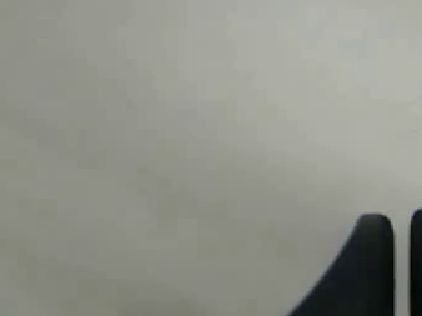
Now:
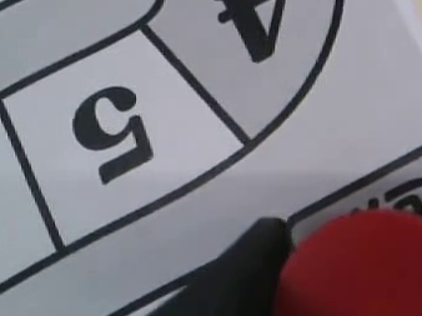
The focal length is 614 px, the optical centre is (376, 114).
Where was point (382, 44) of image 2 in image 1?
out of view
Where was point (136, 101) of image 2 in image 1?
out of view
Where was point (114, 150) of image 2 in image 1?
out of view
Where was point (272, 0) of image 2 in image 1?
out of view
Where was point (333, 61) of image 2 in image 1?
out of view
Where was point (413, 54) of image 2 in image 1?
out of view
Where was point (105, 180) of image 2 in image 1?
out of view
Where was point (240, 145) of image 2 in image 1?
out of view
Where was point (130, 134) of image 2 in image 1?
out of view
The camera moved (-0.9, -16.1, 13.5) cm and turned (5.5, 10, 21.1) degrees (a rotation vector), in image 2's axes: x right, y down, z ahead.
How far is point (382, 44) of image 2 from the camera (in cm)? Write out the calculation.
Same point in image 1: out of view, so can't triangulate
Depth by eye ≈ 16.1 cm
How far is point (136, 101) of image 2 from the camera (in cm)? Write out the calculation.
Same point in image 1: out of view, so can't triangulate
Depth by eye ≈ 16.3 cm
